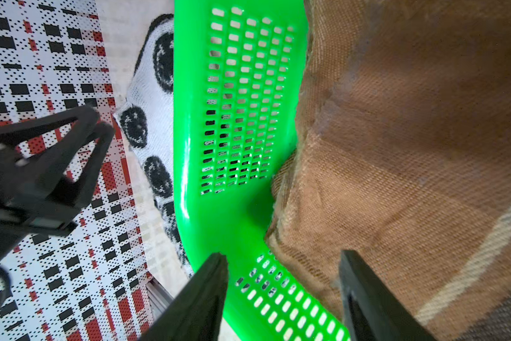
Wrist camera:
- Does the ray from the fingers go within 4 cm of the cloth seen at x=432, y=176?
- No
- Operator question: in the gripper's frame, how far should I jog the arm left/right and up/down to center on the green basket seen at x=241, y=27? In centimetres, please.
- Move the gripper 2.5 cm left and 9.2 cm up.
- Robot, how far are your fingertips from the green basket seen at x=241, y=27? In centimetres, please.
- Around 13.6 cm, I'd say.
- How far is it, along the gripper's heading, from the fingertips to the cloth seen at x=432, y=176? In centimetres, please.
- Estimated 3.1 cm.
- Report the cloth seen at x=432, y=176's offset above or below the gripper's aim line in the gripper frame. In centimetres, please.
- The up/down move of the end effector in its own frame that lines it up with the cloth seen at x=432, y=176 is 2.7 cm up.
